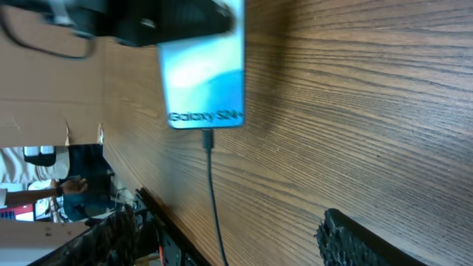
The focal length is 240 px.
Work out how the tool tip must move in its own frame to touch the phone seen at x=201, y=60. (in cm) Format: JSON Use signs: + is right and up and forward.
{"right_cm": -3.0, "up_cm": 4.1, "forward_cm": 14.7}
